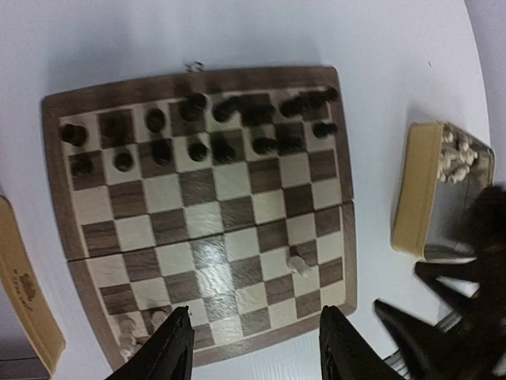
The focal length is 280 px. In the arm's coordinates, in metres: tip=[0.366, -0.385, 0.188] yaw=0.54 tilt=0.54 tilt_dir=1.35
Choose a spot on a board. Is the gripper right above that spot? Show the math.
Board: at (200, 236)
Spot straight below the gripper: (189, 227)
Error right in the image ≈ 0.010 m
Error up in the image ≈ -0.009 m
Image right, in the arm's axes = (cos(yaw), sin(yaw)) = (cos(0.54), sin(0.54)) = (0.858, 0.514)
Image up, in the arm's axes = (-sin(yaw), cos(yaw)) = (-0.514, 0.858)
Move = error right × image right + error up × image up = 0.010 × (0.858, 0.514) + (-0.009) × (-0.514, 0.858) = (0.013, -0.003) m
Goal = tip + move = (0.366, -0.385) + (0.013, -0.003) = (0.379, -0.388) m
Distance to move = √(0.013² + (-0.003)²) = 0.013 m
Lined up (within 0.02 m)? 0.013 < 0.02, so yes
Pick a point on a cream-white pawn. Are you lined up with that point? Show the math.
Cream-white pawn: at (296, 263)
Spot straight below the gripper: (189, 227)
Error right in the image ≈ 0.103 m
Error up in the image ≈ -0.046 m
Image right, in the arm's axes = (cos(yaw), sin(yaw)) = (cos(0.54), sin(0.54)) = (0.858, 0.514)
Image up, in the arm's axes = (-sin(yaw), cos(yaw)) = (-0.514, 0.858)
Move = error right × image right + error up × image up = 0.103 × (0.858, 0.514) + (-0.046) × (-0.514, 0.858) = (0.112, 0.013) m
Goal = tip + move = (0.366, -0.385) + (0.112, 0.013) = (0.478, -0.372) m
Distance to move = √(0.112² + 0.013²) = 0.113 m
Lined up (within 0.02 m)? 0.113 ≥ 0.02, so no
